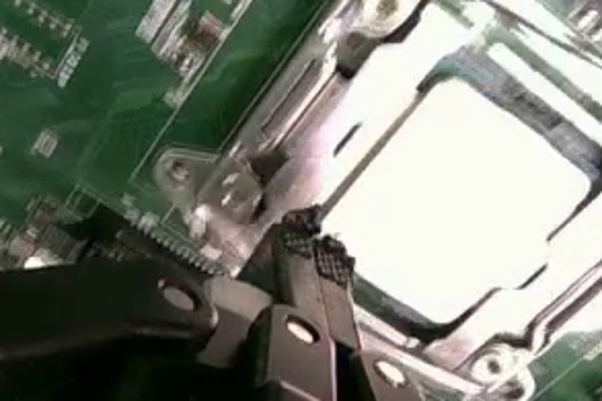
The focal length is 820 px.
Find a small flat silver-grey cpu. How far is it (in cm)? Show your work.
Pixel: (469, 179)
Opposite edges: (388, 292), (525, 126)
Size in pixels = √((525 - 388)² + (292 - 126)²) = 215 px
Actual size ≈ 4.3 cm
Depth = focal length · actual size / size in pixels = 820 · 4.3 / 215 = 16.4 cm
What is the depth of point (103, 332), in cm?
9.8
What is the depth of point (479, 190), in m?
0.158
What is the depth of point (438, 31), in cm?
14.3
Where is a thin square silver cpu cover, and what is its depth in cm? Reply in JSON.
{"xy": [414, 40], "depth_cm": 14.4}
